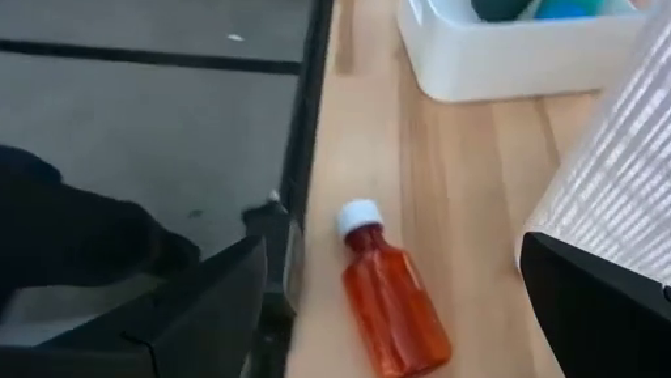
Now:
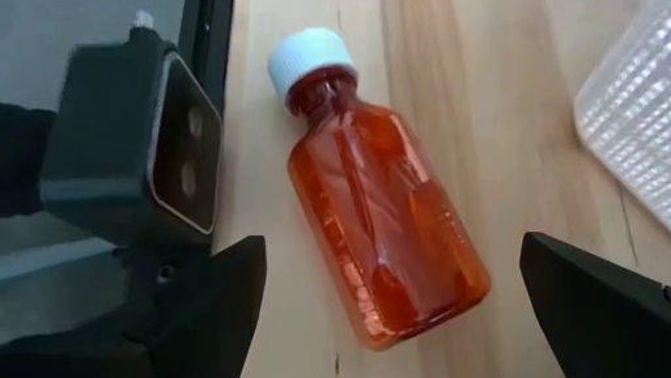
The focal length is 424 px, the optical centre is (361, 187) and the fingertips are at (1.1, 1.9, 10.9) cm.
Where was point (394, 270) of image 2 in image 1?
[399, 341]
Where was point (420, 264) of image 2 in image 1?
[413, 338]
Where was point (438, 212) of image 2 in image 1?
[425, 309]
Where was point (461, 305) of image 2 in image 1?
[436, 363]
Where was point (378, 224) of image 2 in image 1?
[392, 315]
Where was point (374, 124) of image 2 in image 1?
[393, 258]
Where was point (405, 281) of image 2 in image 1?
[405, 348]
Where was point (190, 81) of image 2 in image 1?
[298, 232]
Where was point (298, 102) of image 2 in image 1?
[350, 242]
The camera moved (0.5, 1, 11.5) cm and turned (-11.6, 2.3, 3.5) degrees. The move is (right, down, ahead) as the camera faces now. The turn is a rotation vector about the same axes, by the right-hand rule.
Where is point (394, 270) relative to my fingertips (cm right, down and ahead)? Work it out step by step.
Same point in image 1: (399, 341)
Lens distortion: small
Without the rotation = (399, 341) rotated by (11.6, -2.3, -3.5) degrees = (387, 247)
Disparity in y = 247 - 270 = -23 px
Pixels from centre = 247 - 187 = 60 px
Depth = (focal length × move down - pixels from centre × move ahead) / disparity = (424 × 1 - 60 × 11.5) / (-23) = (424 - 690) / (-23) = -266 / (-23) = 11.6 cm
Right of the camera = (x - centre x) × depth / focal length = (394 - 361) × 11.6 / 424 = 0.9 cm
Down from the camera = (y - centre y) × depth / focal length = (270 - 187) × 11.6 / 424 = 2.3 cm
From the fingertips = (right, down, depth) - fingertips = (0.9, 2.3, 11.6) - (1.1, 1.9, 10.9) = (-0.2, 0.4, 0.7) cm
Between the fingers? yes
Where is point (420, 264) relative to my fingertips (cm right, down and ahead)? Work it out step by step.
Same point in image 1: (413, 338)
Lens distortion: small
Without the rotation = (413, 338) rotated by (11.6, -2.3, -3.5) degrees = (400, 244)
Disparity in x = 400 - 420 = -20 px
Pixels from centre = 400 - 361 = 39 px
Depth = (focal length × move right - pixels from centre × move ahead) / disparity = (424 × 0.5 - 39 × 11.5) / (-20) = (212 - 448.5) / (-20) = -236.5 / (-20) = 11.8 cm
Right of the camera = (x - centre x) × depth / focal length = (420 - 361) × 11.8 / 424 = 1.6 cm
Down from the camera = (y - centre y) × depth / focal length = (264 - 187) × 11.8 / 424 = 2.1 cm
From the fingertips = (right, down, depth) - fingertips = (1.6, 2.1, 11.8) - (1.1, 1.9, 10.9) = (0.5, 0.2, 0.9) cm
Between the fingers? maybe
